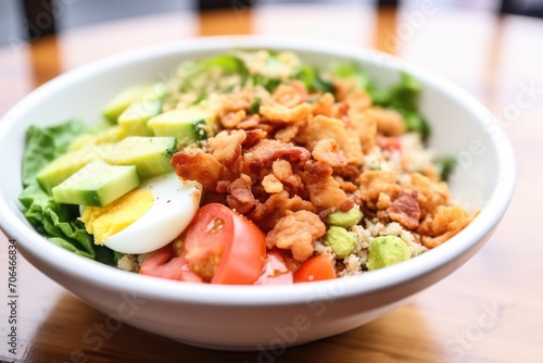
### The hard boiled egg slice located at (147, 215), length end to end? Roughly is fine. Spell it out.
five centimetres

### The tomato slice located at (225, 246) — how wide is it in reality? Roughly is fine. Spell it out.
three centimetres

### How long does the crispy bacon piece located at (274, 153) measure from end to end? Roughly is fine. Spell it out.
three centimetres

